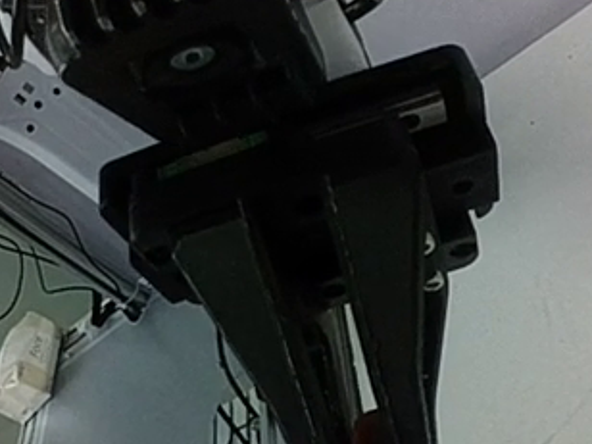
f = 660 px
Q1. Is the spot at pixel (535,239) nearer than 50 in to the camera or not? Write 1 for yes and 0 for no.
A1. 1

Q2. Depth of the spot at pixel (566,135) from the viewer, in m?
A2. Close to 0.53 m.

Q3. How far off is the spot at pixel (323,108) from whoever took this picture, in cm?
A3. Maybe 16 cm.

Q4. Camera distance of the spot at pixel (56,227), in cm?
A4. About 78 cm from the camera.

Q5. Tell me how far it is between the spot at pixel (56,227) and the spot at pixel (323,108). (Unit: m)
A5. About 0.69 m, straight-line.

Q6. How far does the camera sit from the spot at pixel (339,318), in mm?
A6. Its depth is about 158 mm.

